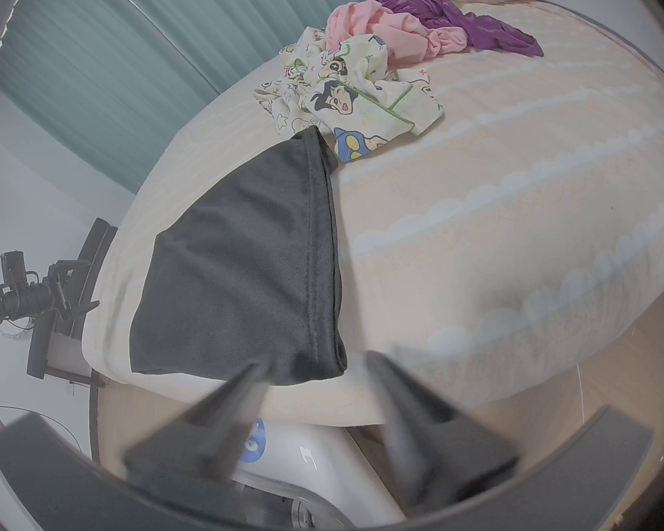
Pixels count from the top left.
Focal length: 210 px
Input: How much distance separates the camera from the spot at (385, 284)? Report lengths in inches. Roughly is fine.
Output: About 5 in
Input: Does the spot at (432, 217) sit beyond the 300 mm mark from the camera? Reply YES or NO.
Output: NO
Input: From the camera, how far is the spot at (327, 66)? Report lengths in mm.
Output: About 164 mm
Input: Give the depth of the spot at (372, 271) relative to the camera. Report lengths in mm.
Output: About 134 mm
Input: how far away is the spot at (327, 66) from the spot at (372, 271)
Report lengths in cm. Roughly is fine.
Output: About 22 cm
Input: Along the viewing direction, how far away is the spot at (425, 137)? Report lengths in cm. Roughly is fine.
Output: About 16 cm
